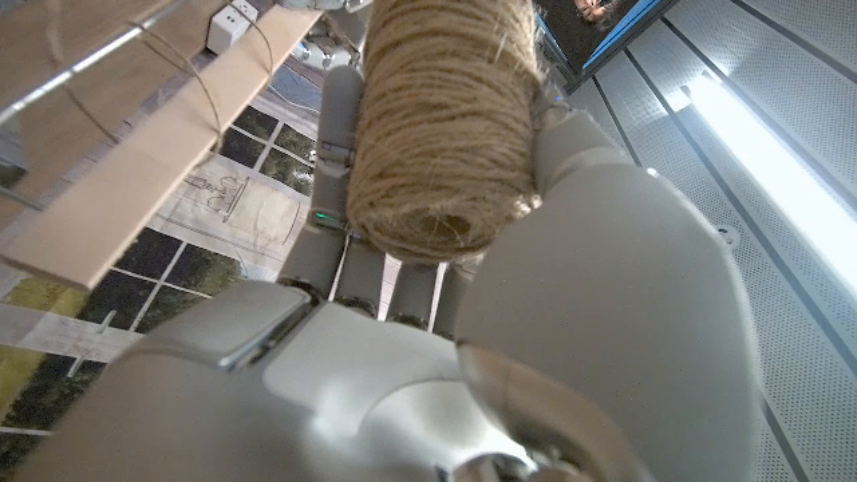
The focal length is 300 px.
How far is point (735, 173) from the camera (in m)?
1.110
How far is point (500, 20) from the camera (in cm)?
9.5
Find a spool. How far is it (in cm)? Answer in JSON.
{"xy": [447, 121], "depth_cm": 8.7}
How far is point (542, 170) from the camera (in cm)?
8.7
